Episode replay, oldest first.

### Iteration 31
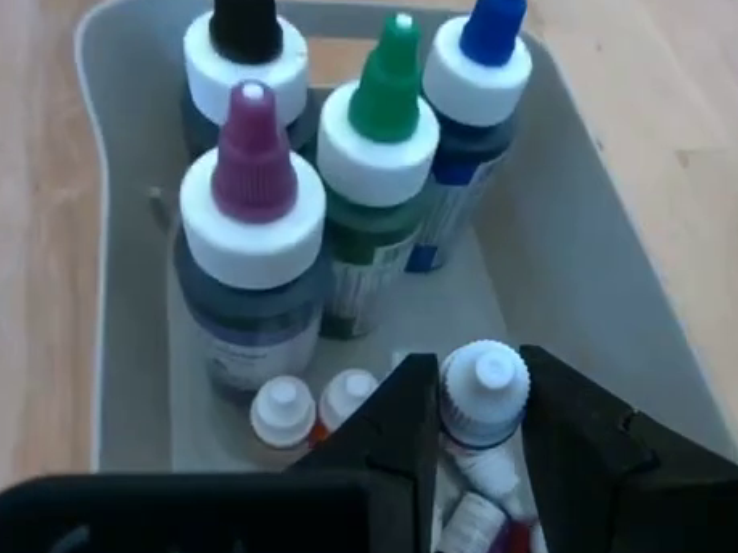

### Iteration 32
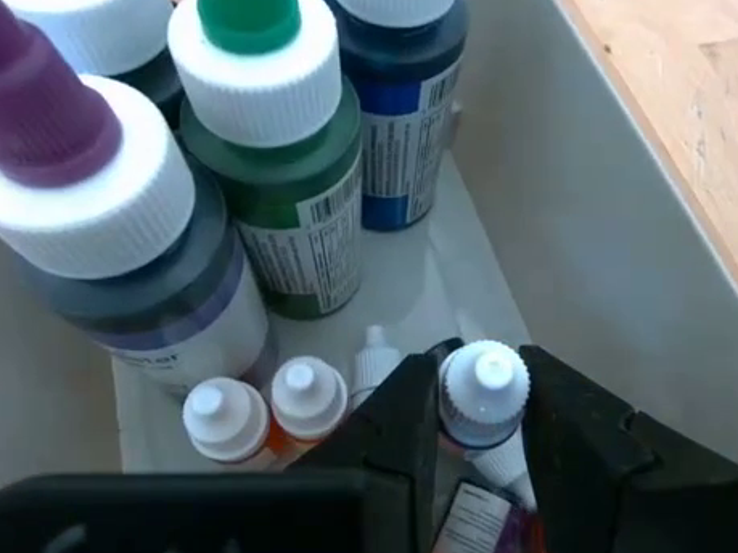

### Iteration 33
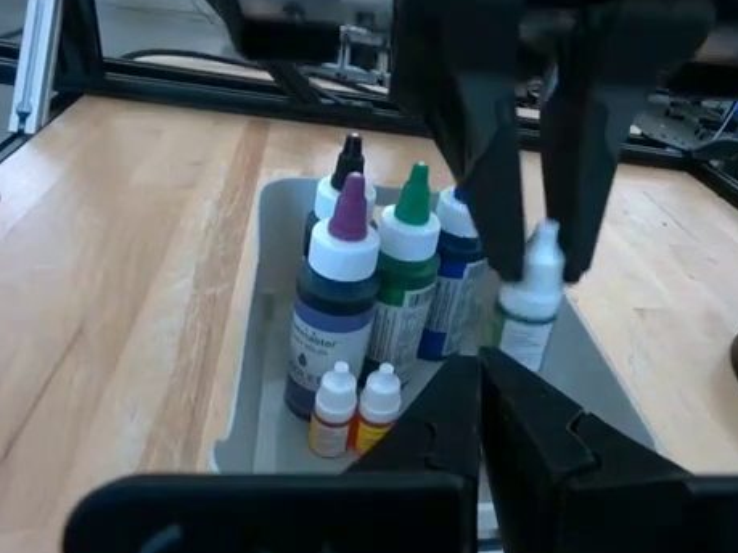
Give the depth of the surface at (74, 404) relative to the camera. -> Approximately 24.7 cm
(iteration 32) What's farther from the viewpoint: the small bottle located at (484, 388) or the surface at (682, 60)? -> The surface at (682, 60)
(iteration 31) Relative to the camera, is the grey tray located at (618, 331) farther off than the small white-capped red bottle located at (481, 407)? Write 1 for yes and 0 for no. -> 1
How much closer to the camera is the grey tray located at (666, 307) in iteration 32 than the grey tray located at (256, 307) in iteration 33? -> 21.5 cm
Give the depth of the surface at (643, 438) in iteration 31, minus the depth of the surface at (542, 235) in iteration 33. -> -7.2 cm
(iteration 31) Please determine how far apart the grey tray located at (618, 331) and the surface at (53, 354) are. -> Approximately 17.7 cm
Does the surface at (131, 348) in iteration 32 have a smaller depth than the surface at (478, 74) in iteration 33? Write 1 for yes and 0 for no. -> 1
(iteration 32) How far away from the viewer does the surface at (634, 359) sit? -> Approximately 11.3 cm
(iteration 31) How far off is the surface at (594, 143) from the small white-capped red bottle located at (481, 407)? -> Approximately 10.2 cm
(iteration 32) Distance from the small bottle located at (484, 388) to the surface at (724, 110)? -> Approximately 20.4 cm
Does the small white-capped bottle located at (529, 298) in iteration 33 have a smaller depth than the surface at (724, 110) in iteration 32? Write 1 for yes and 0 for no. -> 1
